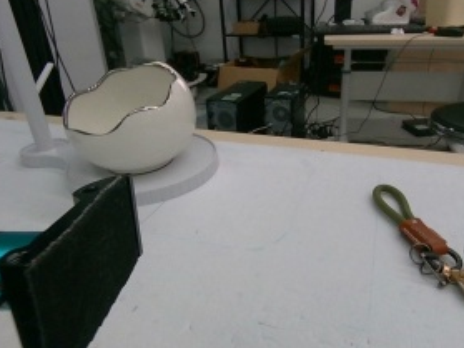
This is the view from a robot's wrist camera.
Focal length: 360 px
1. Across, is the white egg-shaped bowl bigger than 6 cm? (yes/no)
yes
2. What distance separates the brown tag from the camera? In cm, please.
It's roughly 27 cm from the lens.
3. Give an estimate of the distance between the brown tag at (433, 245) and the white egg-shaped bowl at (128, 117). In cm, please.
Roughly 28 cm.
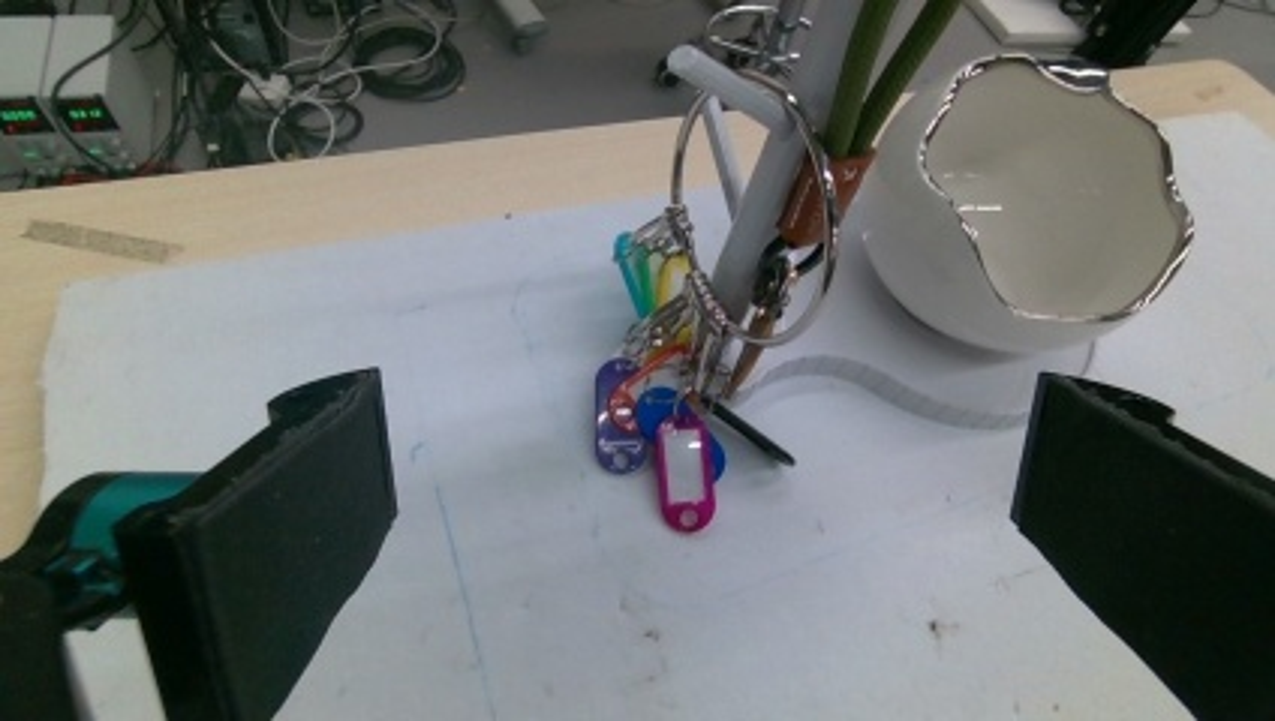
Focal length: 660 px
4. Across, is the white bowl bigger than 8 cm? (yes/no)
yes
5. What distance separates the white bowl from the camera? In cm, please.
It's roughly 33 cm from the lens.
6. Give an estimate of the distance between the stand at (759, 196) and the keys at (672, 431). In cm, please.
Roughly 10 cm.
